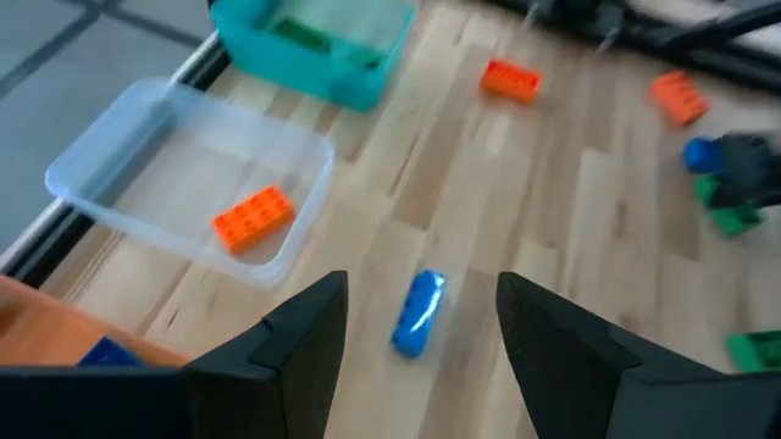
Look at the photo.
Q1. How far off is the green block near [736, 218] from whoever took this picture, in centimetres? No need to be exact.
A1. 40 cm

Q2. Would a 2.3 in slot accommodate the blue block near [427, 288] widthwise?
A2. Yes

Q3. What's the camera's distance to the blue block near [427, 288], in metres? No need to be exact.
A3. 0.31 m

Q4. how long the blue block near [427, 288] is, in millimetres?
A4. 67 mm

